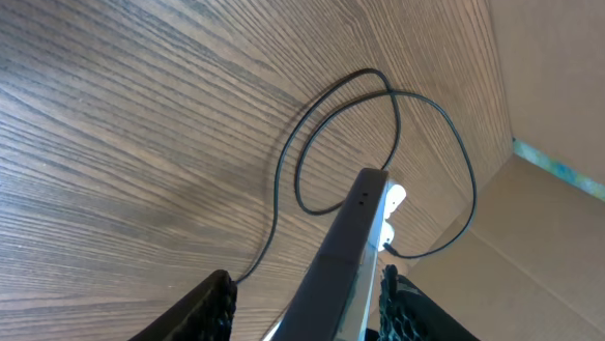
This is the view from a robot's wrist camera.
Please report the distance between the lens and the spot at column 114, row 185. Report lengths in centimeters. Roughly 28.6 cm.
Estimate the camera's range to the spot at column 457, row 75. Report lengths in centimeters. Roughly 48.4 cm.
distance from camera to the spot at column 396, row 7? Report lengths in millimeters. Roughly 349 mm.
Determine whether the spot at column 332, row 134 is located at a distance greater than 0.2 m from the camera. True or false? True.
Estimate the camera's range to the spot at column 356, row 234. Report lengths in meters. Roughly 0.069 m.
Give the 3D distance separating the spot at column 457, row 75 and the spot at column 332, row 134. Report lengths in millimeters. Roughly 229 mm.
